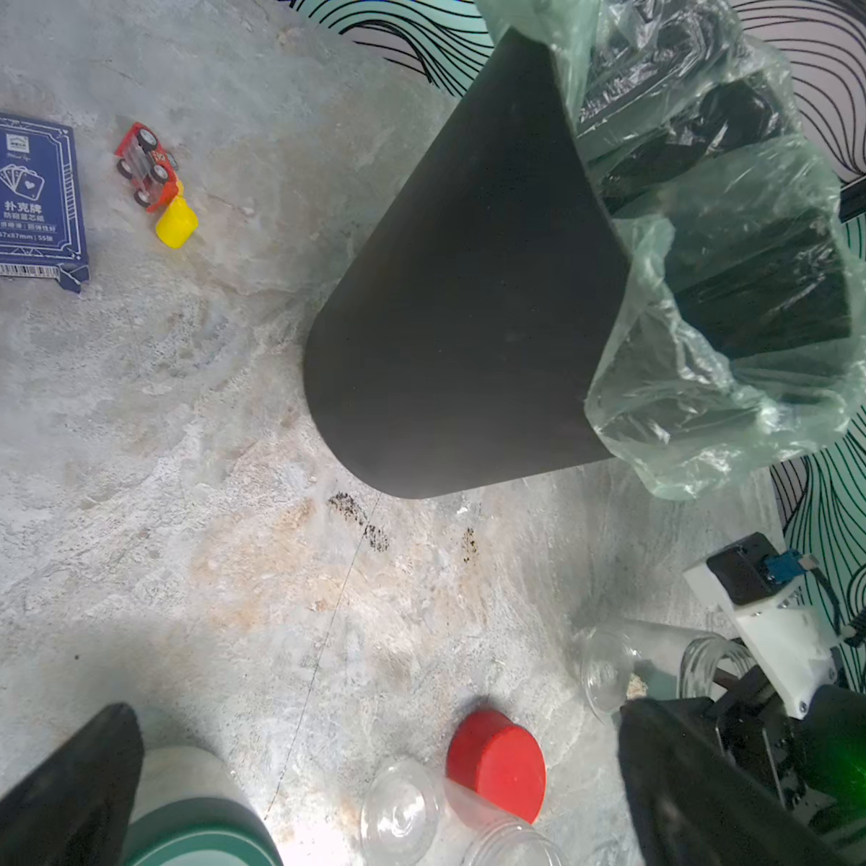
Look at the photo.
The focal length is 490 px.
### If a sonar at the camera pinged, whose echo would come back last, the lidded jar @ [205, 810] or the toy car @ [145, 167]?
The toy car.

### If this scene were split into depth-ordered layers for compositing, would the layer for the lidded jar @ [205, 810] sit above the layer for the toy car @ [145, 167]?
Yes.

